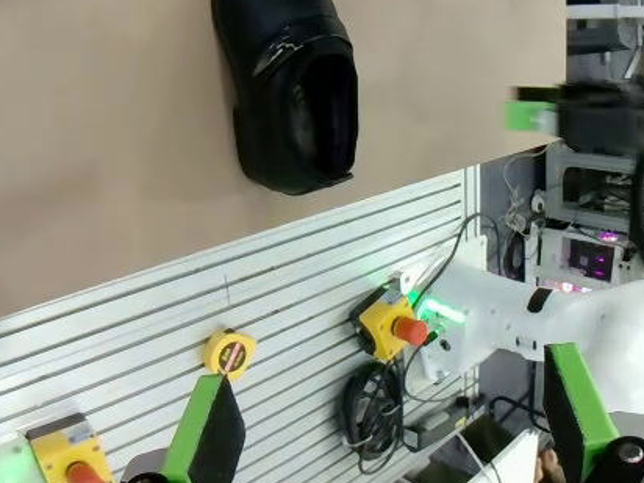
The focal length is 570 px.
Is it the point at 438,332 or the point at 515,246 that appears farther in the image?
the point at 515,246

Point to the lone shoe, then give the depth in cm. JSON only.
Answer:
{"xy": [289, 63], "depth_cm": 41.4}

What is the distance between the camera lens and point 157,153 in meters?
0.447

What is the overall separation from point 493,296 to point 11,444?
708mm

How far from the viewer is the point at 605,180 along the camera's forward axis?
2.578 metres

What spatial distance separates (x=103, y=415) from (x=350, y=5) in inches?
20.67

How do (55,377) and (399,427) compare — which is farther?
(399,427)

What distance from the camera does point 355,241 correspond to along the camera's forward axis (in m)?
0.822

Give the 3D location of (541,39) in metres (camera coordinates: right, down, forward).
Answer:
(0.337, -0.313, 0.798)

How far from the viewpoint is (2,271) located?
0.380 meters

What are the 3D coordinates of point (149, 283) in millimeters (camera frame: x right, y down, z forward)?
(-194, 48, 619)

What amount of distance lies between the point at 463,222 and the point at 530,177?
1.917 m

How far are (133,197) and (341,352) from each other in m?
0.487

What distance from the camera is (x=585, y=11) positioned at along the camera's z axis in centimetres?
216.5

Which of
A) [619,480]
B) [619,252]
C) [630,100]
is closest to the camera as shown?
[619,480]

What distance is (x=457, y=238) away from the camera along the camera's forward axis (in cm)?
97.9

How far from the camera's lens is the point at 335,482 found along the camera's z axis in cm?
90.4

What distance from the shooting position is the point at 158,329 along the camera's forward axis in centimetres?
63.8
